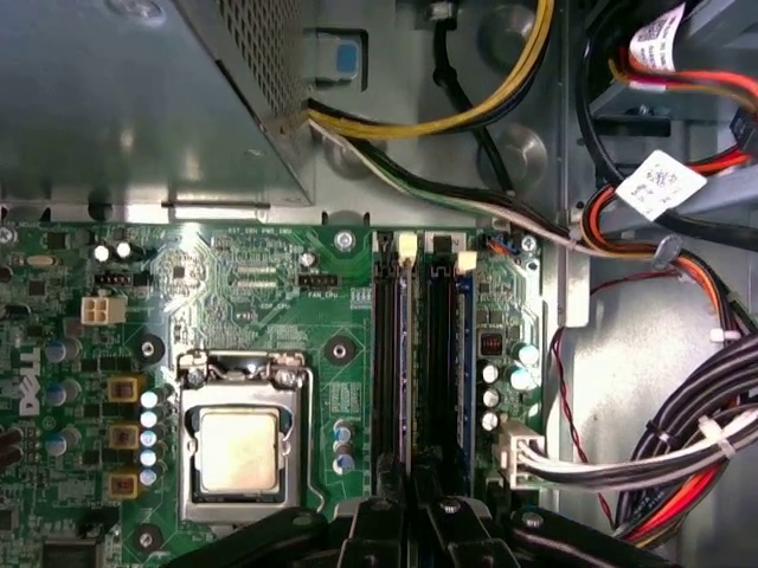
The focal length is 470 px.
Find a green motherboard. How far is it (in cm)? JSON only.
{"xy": [164, 348], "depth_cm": 18.3}
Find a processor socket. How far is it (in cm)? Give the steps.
Position in the image: (238, 438)
Edge pixels: (237, 407), (237, 494)
Apparent span = 494 - 407 = 87 px
Physical span ≈ 3.3 cm
Depth = focal length * physical span / apparent span = 470 * 3.3 / 87 = 17.8 cm
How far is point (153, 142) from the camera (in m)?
0.110
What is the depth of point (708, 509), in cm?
20.7
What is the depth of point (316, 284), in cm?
18.4
